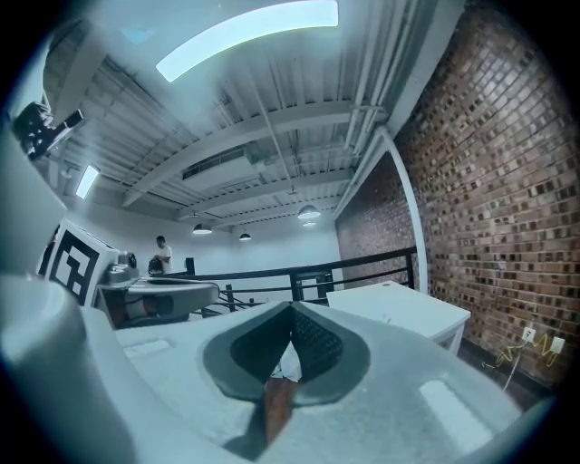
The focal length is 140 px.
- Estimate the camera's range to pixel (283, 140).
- About 2.08 m
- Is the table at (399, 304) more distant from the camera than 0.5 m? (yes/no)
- Yes
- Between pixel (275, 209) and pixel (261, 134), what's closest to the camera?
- Pixel (261, 134)
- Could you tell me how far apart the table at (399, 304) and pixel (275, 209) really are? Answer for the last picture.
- About 4.64 m
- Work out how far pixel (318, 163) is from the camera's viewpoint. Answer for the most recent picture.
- About 2.90 m
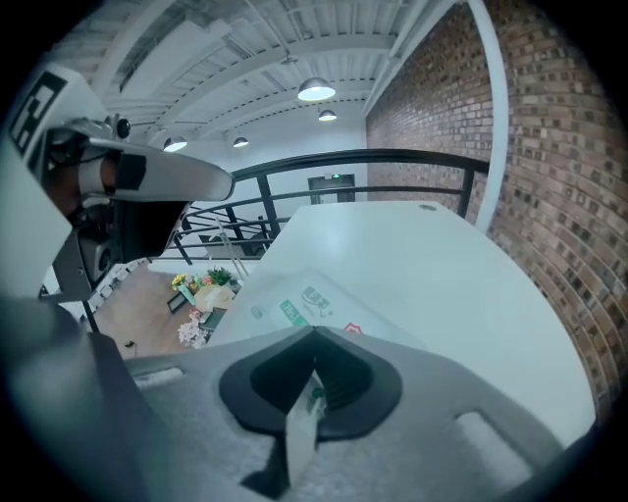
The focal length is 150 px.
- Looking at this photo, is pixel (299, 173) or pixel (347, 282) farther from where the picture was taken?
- Pixel (299, 173)
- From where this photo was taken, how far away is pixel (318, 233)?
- About 0.39 m
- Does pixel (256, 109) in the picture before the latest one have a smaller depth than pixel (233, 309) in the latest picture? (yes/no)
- No
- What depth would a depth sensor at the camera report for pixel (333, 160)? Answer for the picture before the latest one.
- About 2.83 m
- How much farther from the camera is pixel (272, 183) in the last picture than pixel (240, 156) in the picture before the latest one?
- 4.09 m
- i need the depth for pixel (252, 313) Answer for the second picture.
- About 0.21 m
